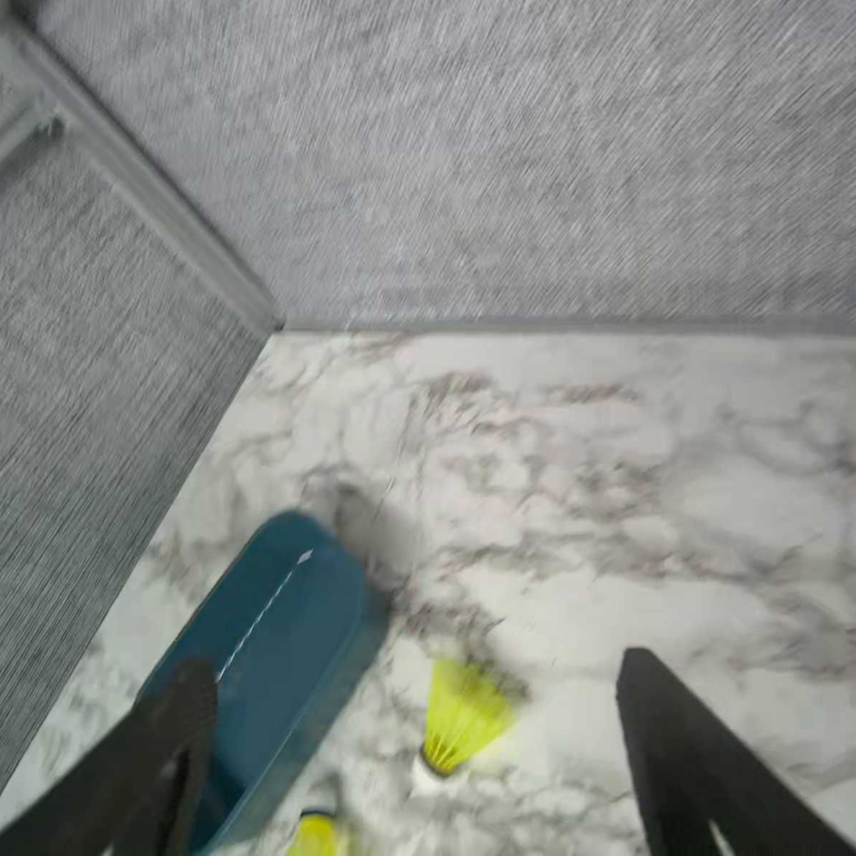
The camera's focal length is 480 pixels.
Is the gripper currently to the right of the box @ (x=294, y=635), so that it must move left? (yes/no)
yes
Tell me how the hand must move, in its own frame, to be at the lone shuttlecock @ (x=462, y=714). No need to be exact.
Move 3 centimetres to the right, 23 centimetres down and 15 centimetres forward.
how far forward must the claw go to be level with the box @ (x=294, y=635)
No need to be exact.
27 centimetres forward.
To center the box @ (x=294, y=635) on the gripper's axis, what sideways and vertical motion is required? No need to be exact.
In the end effector's frame, pointing the fingers straight at the box @ (x=294, y=635) calls for a shift of 12 centimetres to the left and 31 centimetres down.
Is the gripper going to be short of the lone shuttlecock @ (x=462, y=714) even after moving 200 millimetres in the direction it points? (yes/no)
no
